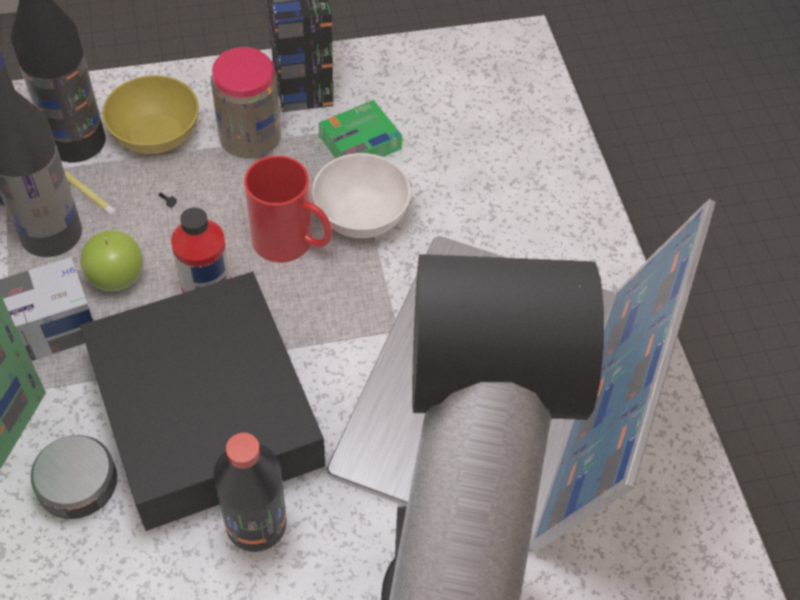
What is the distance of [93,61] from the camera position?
240.4cm

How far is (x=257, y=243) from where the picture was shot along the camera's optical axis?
1354 mm

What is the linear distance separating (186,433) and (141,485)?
0.071 meters

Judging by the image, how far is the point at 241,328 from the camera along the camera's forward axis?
123.5 centimetres

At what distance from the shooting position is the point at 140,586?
3.732 feet

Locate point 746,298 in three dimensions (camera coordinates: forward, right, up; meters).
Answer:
(2.115, 0.654, 0.003)

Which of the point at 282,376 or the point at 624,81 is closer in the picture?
the point at 282,376

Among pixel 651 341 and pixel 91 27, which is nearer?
pixel 651 341

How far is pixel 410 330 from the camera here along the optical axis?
130.7 cm

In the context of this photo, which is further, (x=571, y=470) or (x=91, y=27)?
(x=91, y=27)

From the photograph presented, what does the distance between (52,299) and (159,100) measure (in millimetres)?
371

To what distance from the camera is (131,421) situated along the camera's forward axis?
116.6 cm

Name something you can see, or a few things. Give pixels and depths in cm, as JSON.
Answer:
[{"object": "box", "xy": [360, 132], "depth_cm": 145.4}, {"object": "can", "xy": [74, 476], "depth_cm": 116.5}]

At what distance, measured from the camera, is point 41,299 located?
4.060ft

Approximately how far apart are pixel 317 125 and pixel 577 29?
3.916ft

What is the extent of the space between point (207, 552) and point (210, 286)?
0.971 feet

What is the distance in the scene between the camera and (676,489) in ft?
3.998

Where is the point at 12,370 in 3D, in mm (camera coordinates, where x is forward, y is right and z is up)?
(1164, -402, -73)
